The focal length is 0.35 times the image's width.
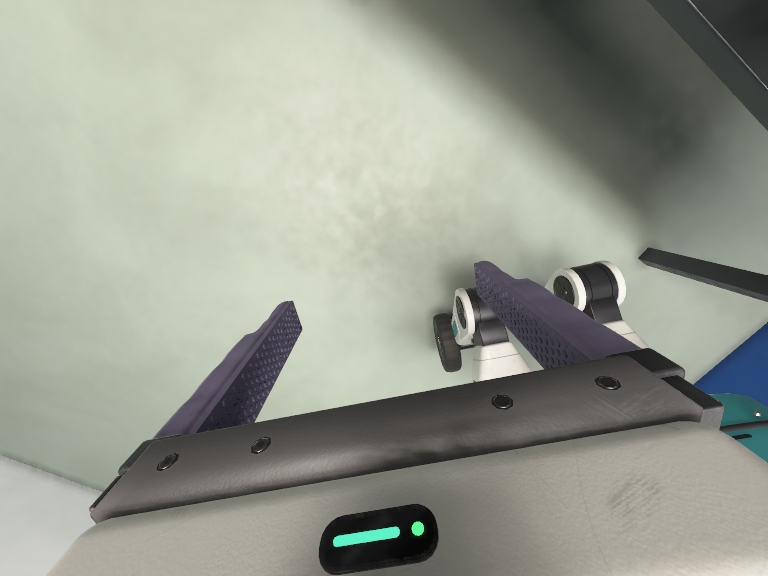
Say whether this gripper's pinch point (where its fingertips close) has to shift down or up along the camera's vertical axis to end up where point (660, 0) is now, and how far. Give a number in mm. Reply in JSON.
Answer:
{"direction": "up", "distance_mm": 251}

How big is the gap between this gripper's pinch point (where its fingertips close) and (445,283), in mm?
910

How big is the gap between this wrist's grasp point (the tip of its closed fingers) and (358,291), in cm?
89.0

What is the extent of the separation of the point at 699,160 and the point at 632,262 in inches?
14.45

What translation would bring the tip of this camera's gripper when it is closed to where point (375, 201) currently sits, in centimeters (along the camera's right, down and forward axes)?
(-3.0, -29.9, 77.6)

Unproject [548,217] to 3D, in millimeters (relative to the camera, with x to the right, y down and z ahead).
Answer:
(572, -245, 1013)

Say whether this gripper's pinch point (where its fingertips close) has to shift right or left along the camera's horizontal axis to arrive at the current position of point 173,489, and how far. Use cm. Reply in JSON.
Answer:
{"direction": "left", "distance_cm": 4.7}

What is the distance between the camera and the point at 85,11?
2.629ft

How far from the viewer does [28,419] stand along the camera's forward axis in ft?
4.15

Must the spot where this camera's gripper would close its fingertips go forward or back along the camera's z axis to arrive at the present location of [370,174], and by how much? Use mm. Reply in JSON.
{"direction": "forward", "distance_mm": 747}

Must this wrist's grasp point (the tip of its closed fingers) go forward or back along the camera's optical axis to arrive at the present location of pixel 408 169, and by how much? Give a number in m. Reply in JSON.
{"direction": "forward", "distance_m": 0.744}

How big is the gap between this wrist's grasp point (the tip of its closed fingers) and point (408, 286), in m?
0.89

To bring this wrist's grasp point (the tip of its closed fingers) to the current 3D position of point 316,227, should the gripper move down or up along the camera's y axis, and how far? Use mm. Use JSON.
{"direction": "up", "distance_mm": 216}

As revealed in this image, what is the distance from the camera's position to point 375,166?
94.8cm

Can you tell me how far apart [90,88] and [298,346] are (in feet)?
3.36

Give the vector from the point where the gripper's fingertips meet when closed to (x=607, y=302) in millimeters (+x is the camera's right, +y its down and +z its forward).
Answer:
(514, 27, 463)

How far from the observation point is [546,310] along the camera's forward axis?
12.1cm

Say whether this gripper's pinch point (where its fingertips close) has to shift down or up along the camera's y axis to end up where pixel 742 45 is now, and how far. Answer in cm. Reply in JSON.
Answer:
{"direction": "up", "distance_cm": 20.6}

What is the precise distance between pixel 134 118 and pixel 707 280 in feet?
5.84

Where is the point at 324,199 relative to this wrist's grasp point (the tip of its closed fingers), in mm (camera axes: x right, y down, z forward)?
(-201, -304, 771)
